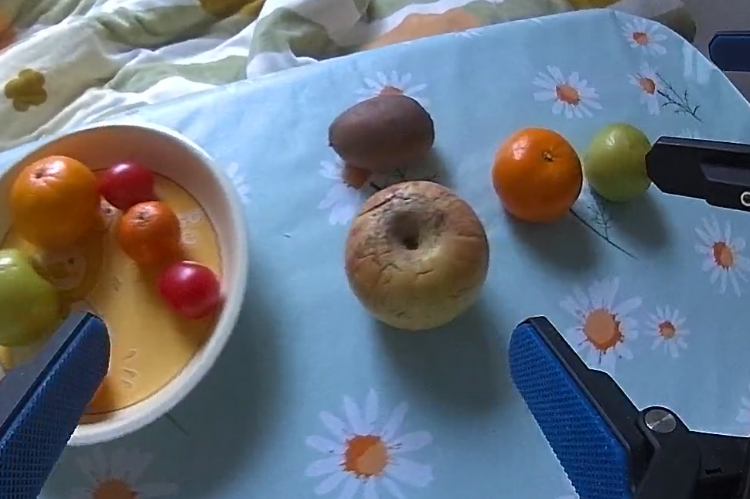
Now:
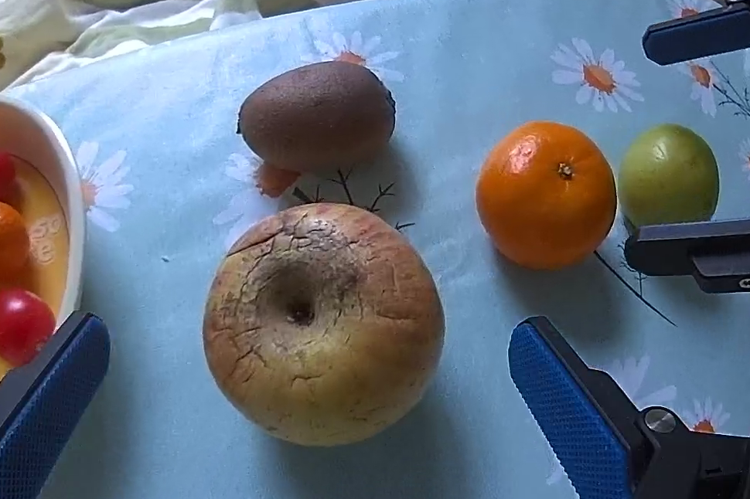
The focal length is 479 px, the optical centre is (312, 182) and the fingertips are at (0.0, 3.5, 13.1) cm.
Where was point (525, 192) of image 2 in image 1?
[524, 171]
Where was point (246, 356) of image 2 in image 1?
[385, 268]
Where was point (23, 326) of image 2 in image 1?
[196, 288]
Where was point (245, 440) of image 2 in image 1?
[364, 345]
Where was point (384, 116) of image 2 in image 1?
[428, 130]
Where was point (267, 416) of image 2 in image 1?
[400, 303]
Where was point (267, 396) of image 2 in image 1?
[402, 288]
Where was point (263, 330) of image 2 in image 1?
[393, 251]
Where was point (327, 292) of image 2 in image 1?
[427, 226]
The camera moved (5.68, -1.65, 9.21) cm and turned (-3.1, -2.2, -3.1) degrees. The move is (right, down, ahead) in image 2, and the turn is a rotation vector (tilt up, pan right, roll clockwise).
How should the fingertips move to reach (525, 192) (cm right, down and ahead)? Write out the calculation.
In image 1: (524, 171)
Lens distortion: noticeable, but triangulation still works here
With the camera's turn undone = (524, 171) rotated by (3.1, 2.2, 3.1) degrees = (548, 157)
Shift in y = 157 - 192 = -35 px
Pixels from centre = 157 - 182 = -25 px
Depth = (focal length × move down - pixels from centre × move ahead) / shift = (479 × (-1.65) - (-25) × 9.21) / (-35) = (-790.35 - (-230.25)) / (-35) = -560.1 / (-35) = 16.0 cm
Right of the camera ≈ 7.7 cm
Down from the camera ≈ 0.4 cm
From the fingertips = (right, down, depth) - fingertips = (7.7, 0.4, 16.0) - (0.0, 3.5, 13.1) = (7.7, -3.1, 2.9) cm
Between the fingers? no
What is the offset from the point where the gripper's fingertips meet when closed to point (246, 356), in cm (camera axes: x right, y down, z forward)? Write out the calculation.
In image 1: (385, 268)
Lens distortion: small
With the camera's turn undone = (385, 268) rotated by (3.1, 2.2, 3.1) degrees = (399, 246)
Shift in x = 399 - 246 = 153 px
Pixels from centre = 399 - 312 = 87 px
Depth = (focal length × move right - pixels from centre × move ahead) / shift = (479 × 5.68 - 87 × 9.21) / 153 = (2720.72 - 801.27) / 153 = 1919.45 / 153 = 12.5 cm
Right of the camera ≈ -1.8 cm
Down from the camera ≈ 4.8 cm
From the fingertips = (right, down, depth) - fingertips = (-1.8, 4.8, 12.5) - (0.0, 3.5, 13.1) = (-1.8, 1.3, -0.6) cm
Between the fingers? maybe
